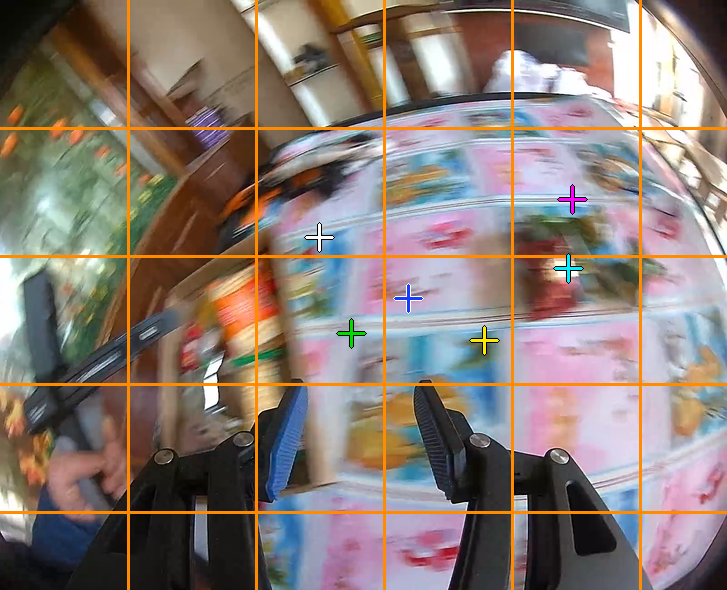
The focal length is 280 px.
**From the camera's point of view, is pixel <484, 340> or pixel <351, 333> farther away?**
Pixel <351, 333> is the farther one.

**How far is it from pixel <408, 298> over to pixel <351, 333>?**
The distance is about 2.5 inches.

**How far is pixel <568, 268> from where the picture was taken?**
It's 7.1 inches away.

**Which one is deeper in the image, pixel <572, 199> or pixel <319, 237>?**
Pixel <319, 237> is farther.

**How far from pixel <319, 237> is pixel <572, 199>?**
12.8 inches

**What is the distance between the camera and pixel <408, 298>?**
Pixel <408, 298> sits about 10.2 inches away.

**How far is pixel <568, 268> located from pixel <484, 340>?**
Approximately 3.8 inches.

